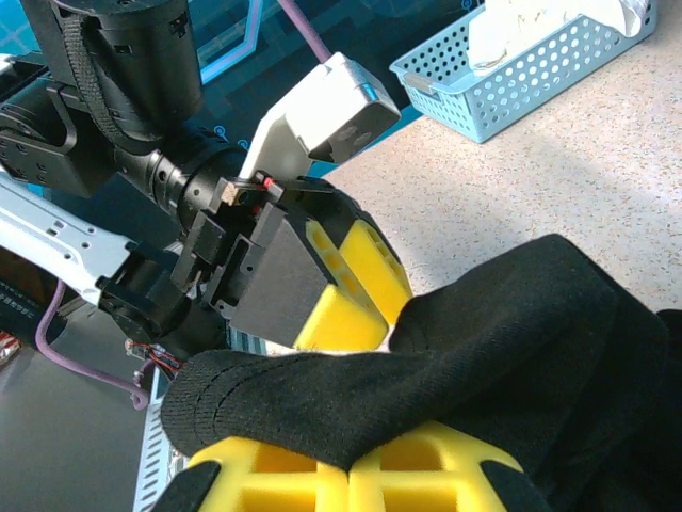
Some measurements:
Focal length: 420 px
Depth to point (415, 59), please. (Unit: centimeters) 64.5 centimeters.
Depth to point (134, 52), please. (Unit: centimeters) 18.0 centimeters.
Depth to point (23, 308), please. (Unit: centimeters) 67.7 centimeters.
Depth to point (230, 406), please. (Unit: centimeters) 8.0 centimeters.
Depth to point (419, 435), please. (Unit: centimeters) 7.1 centimeters.
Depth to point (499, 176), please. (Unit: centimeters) 48.0 centimeters.
